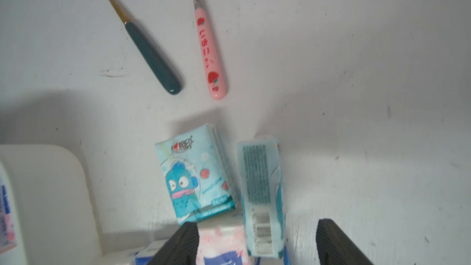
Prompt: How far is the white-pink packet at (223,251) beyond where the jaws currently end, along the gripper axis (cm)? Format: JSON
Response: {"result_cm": 2.0}

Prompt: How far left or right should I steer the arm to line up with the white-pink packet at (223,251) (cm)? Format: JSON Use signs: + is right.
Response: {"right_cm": -1.8}

